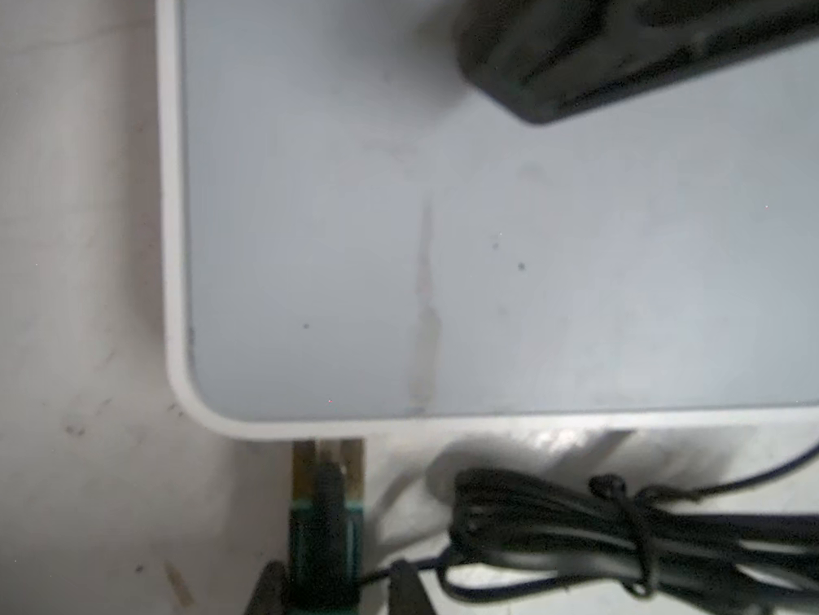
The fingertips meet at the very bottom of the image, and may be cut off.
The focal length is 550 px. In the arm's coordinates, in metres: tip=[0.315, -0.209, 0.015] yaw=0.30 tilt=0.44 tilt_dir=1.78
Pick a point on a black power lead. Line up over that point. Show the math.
Black power lead: at (754, 566)
Spot straight below the gripper: (330, 589)
Offset right in the image ≈ 0.065 m
Offset up in the image ≈ 0.008 m
Image right, in the arm's axes = (cos(yaw), sin(yaw)) = (cos(0.30), sin(0.30)) = (0.955, 0.296)
Image up, in the arm's axes = (-sin(yaw), cos(yaw)) = (-0.296, 0.955)
Move = offset right × image right + offset up × image up = 0.065 × (0.955, 0.296) + 0.008 × (-0.296, 0.955) = (0.060, 0.027) m
New position = tip + move = (0.315, -0.209) + (0.060, 0.027) = (0.375, -0.182) m
Length of the move = √(0.060² + 0.027²) = 0.066 m
Lined up already (within 0.02 m)? 0.066 ≥ 0.02, so no
